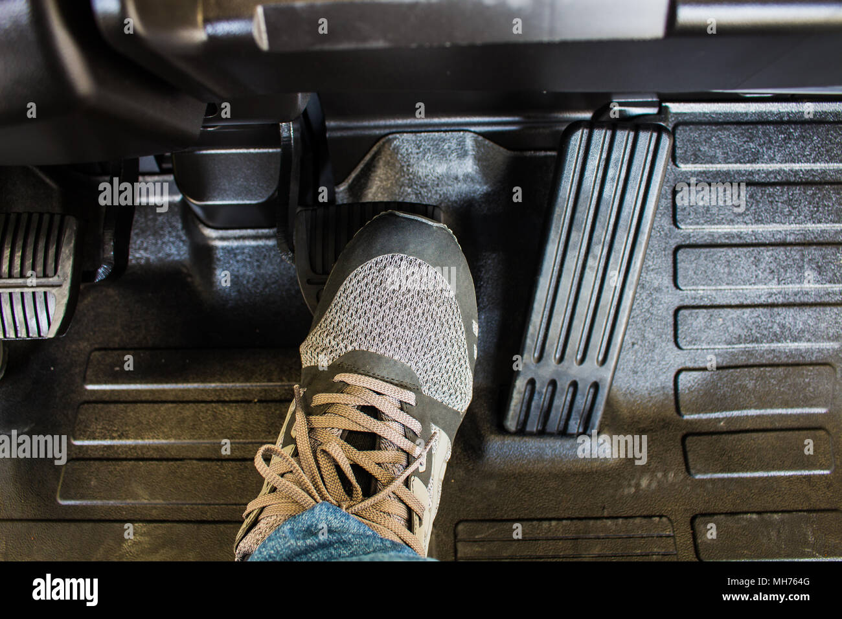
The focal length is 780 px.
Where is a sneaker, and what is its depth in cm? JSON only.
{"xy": [375, 388], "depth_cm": 45.9}
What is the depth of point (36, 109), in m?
0.320
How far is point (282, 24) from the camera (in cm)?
30.8
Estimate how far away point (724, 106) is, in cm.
56.7
